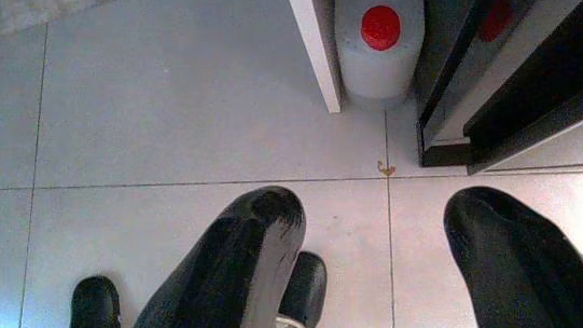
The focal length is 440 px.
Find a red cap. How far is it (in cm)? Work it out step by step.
Location: (379, 22)
Edges: (380, 5), (380, 50)
Apparent span = 50 - 5 = 45 px
True span ≈ 4.7 cm
Distance from the camera = focal length * true span / apparent span = 440 * 4.7 / 45 = 46.0 cm
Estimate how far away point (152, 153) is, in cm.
71.1
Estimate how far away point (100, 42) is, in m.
0.749
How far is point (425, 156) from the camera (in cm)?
64.0
